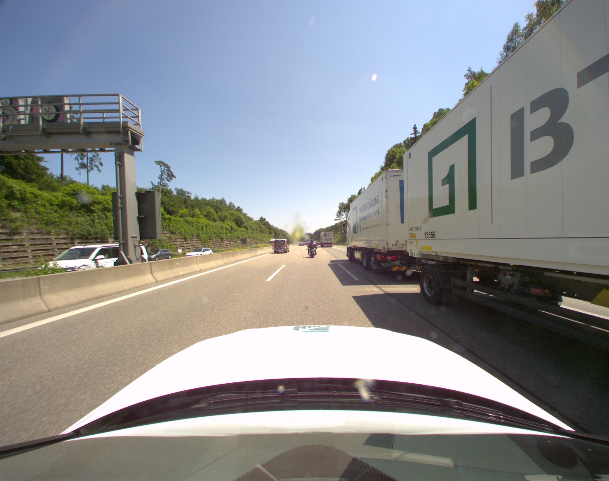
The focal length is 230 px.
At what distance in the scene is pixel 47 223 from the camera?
85.9ft

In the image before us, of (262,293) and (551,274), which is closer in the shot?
(551,274)

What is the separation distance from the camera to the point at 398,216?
298 inches

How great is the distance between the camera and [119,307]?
5551 mm

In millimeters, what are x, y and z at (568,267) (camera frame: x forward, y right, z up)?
(2506, 2857, -305)

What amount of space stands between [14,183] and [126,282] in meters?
29.1

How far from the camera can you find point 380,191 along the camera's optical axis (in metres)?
8.82

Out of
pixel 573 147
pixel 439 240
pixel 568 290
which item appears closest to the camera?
pixel 573 147

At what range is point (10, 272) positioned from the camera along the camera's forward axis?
741 inches

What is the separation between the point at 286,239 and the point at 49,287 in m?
25.0

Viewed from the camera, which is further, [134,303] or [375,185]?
[375,185]

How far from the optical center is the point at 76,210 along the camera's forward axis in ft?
98.1

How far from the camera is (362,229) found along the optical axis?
39.0 ft

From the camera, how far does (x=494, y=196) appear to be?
134 inches

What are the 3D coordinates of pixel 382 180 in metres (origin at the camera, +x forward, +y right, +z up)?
(8.53, 2.77, 2.17)

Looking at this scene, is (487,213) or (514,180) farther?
(487,213)

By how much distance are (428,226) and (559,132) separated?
2.88 meters

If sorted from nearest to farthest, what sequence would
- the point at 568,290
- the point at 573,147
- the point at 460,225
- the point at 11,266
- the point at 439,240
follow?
the point at 573,147 → the point at 568,290 → the point at 460,225 → the point at 439,240 → the point at 11,266

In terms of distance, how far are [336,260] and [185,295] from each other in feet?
38.7

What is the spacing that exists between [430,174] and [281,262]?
12.8m

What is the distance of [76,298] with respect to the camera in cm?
579

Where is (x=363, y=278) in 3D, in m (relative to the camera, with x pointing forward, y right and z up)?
(8.90, 2.13, -1.53)

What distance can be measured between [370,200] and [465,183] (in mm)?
6284
